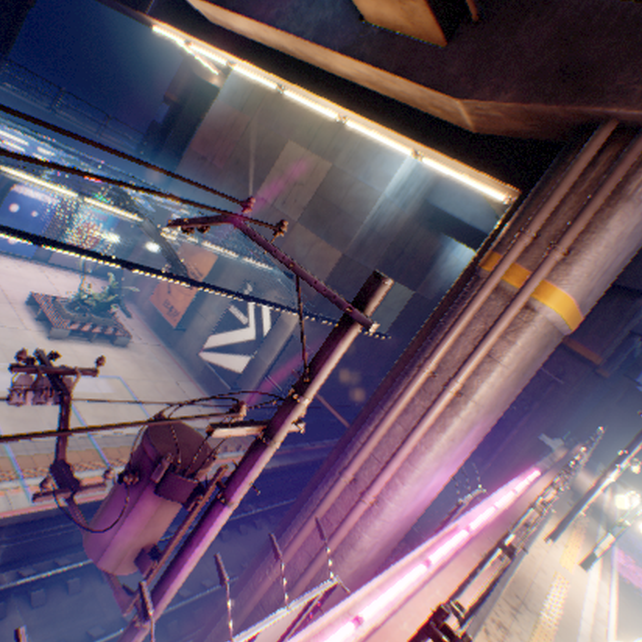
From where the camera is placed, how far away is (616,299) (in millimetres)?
20342

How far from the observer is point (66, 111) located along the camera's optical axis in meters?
36.0

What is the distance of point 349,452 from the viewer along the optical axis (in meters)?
9.87

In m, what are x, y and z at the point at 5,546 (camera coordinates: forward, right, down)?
(11.84, -7.83, 5.55)

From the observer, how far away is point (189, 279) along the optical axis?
13450 millimetres

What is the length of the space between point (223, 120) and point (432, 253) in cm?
1348

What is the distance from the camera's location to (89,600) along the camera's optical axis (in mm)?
12557

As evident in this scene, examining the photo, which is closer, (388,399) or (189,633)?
(388,399)

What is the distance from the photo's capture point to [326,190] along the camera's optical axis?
22.3 m

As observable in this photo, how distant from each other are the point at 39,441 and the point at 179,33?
1360 cm

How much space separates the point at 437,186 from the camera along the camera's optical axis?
77.9ft

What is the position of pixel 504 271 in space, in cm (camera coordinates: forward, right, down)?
(863, 300, -84)

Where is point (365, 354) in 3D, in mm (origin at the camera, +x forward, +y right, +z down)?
(29885, 2471, 1886)

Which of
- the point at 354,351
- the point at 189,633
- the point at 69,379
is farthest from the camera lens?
the point at 354,351

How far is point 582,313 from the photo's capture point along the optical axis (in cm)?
1032

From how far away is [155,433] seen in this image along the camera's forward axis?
539cm

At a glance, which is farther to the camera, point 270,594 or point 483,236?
point 483,236

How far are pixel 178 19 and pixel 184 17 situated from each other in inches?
11.5

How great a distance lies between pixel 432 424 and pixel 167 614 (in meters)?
9.69

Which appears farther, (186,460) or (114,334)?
(114,334)

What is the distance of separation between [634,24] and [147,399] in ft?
60.5

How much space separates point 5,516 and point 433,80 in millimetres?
13572

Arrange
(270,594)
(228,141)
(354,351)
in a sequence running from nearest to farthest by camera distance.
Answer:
1. (270,594)
2. (228,141)
3. (354,351)
